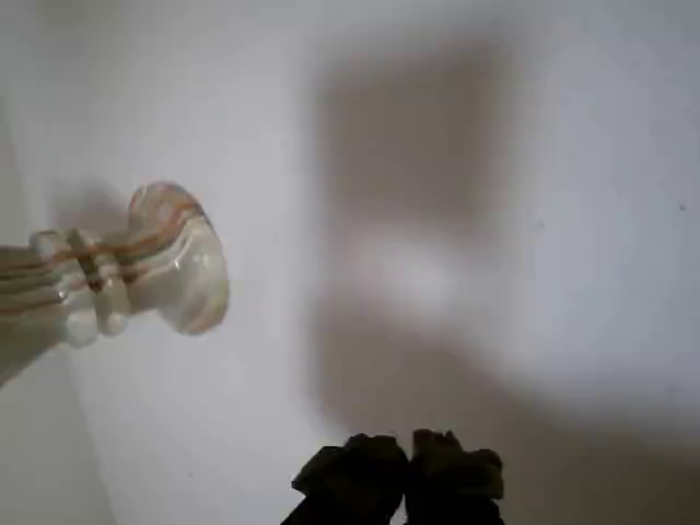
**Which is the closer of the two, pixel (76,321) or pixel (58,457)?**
pixel (76,321)

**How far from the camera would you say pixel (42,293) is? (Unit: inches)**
approximately 4.8 inches

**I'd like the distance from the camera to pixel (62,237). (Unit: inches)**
approximately 5.2 inches

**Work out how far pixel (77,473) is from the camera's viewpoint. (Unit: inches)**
approximately 15.1 inches

